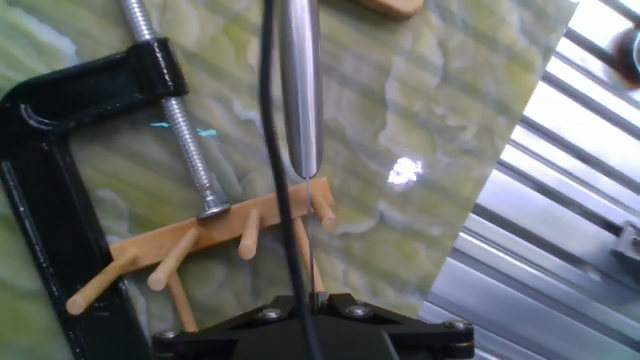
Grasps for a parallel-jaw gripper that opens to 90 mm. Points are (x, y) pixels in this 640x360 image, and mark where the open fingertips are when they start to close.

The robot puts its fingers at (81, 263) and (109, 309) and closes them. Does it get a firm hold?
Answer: Yes

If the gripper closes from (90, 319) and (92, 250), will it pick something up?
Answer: Yes

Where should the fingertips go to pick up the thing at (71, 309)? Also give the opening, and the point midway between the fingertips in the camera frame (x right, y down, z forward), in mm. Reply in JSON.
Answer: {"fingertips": [[81, 263], [122, 300]], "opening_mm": 32, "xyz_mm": [-129, 62, 265]}

